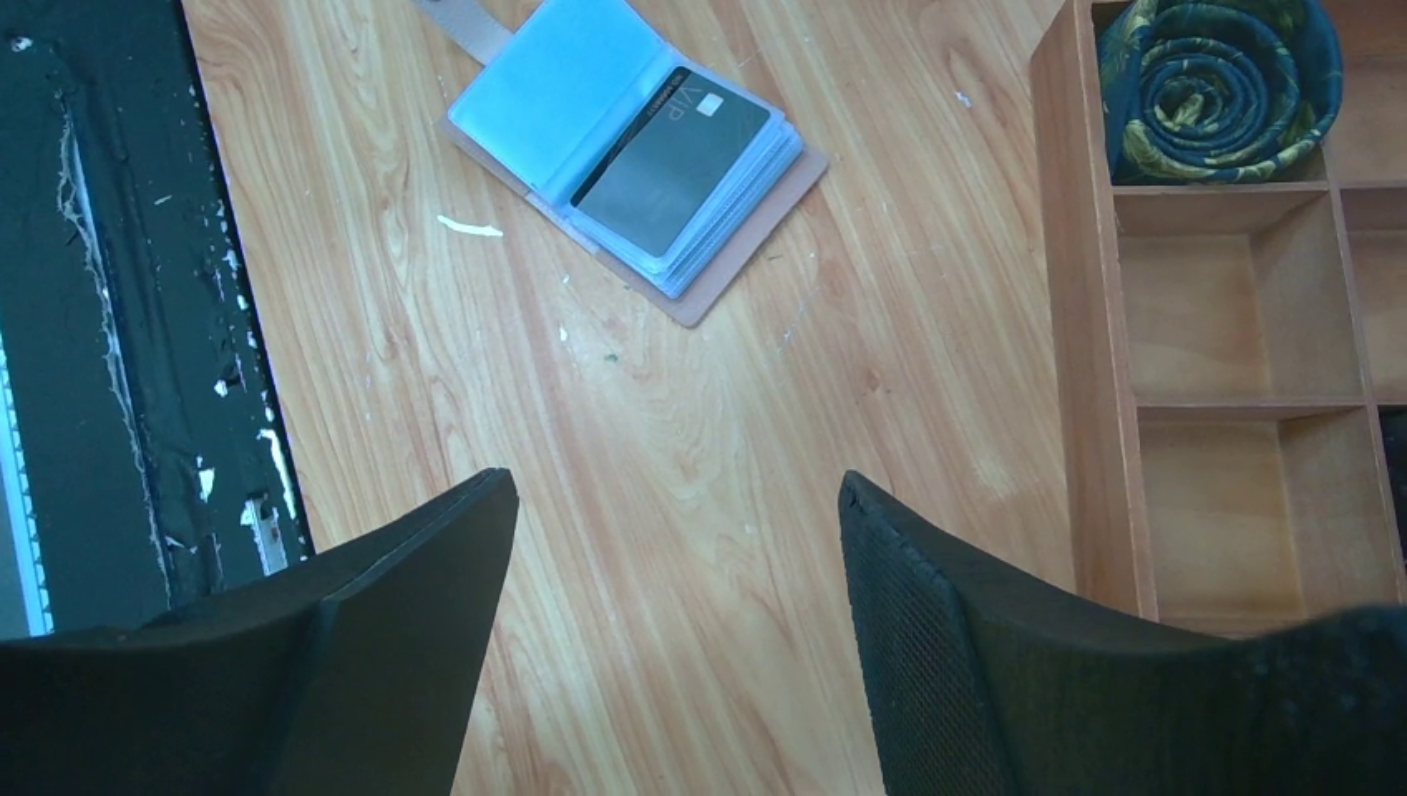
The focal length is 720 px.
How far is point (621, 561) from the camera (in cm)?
30.9
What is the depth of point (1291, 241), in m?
0.289
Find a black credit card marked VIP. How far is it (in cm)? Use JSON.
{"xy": [681, 73], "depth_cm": 33.1}
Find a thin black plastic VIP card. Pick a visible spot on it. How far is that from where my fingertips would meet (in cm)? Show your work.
Where the fingertips would meet: pixel (668, 487), depth ≈ 14.9 cm
Thin black plastic VIP card: pixel (661, 169), depth ≈ 31.9 cm
Forward = object depth - fingertip depth = 31.9 - 14.9 = 17.0 cm
Right of the fingertips ≈ -1.0 cm
Down from the fingertips ≈ -12.0 cm
Total distance = √(forward² + right² + down²) = √(17.0² + (-1.0)² + (-12.0)²) = 20.8 cm
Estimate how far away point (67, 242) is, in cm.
34.7
